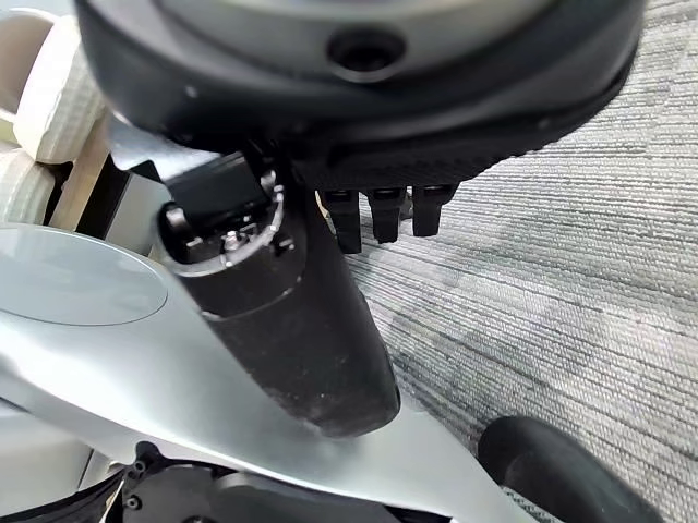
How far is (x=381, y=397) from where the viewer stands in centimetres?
8.6

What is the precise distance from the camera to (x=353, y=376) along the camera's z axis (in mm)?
77

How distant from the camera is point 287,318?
0.198 feet

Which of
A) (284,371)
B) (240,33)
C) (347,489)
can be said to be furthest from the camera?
(347,489)

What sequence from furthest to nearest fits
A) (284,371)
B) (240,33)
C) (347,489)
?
(347,489) → (284,371) → (240,33)

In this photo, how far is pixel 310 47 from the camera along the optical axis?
0.04 meters

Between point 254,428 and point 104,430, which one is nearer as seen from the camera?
point 104,430

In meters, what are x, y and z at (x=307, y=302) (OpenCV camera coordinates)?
(-0.008, 0.006, 0.061)

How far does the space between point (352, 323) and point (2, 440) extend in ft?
0.23

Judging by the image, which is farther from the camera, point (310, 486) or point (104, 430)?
point (310, 486)

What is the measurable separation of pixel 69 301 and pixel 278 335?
0.299ft

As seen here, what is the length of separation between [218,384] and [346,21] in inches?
2.88

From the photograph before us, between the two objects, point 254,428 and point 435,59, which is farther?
point 254,428

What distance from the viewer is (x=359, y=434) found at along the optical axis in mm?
91

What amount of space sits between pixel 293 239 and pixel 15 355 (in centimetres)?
6.3

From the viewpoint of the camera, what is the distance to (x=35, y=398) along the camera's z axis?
0.197ft

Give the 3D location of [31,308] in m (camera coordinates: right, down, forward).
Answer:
(-0.071, 0.009, 0.074)

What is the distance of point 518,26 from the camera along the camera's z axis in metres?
0.04

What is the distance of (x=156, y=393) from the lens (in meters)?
0.07

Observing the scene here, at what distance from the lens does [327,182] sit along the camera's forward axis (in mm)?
64

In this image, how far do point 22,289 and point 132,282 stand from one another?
0.04m

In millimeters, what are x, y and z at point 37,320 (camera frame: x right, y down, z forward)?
(-67, 11, 71)
